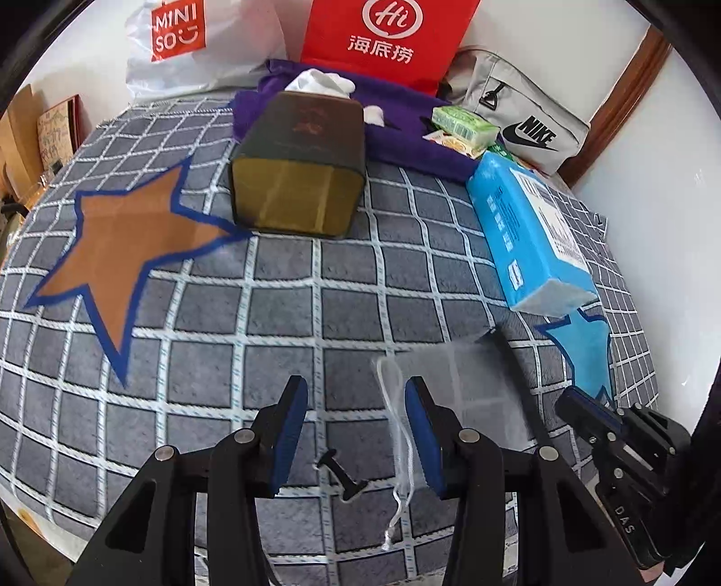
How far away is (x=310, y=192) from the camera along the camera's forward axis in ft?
0.494

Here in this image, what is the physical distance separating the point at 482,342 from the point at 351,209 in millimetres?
127

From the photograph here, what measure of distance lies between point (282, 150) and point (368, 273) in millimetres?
96

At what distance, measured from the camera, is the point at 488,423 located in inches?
6.18

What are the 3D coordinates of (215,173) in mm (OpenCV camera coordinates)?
(-116, -115, 186)

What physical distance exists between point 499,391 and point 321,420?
0.122 metres

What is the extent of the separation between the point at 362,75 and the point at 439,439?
45.7 cm

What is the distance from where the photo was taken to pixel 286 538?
10.0 cm

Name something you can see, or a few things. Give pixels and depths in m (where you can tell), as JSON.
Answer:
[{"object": "white plastic bag", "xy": [189, 45]}, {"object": "grey blanket", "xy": [279, 310], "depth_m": 0.154}, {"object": "purple cloth", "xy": [397, 140], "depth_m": 0.225}, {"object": "red paper bag", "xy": [387, 36]}, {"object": "small green packet", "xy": [464, 123], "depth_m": 0.253}, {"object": "small black cord stopper", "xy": [342, 478]}]

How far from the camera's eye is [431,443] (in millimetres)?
77

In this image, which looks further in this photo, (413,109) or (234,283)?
(413,109)

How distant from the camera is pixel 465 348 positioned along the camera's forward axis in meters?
0.177

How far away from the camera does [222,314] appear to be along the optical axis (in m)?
0.143

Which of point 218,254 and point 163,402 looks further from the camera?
point 218,254

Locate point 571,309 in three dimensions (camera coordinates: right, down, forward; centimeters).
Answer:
(20.5, -0.4, 20.6)

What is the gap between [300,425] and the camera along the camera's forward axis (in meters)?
0.101

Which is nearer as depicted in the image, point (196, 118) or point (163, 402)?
point (163, 402)

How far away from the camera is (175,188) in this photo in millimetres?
172
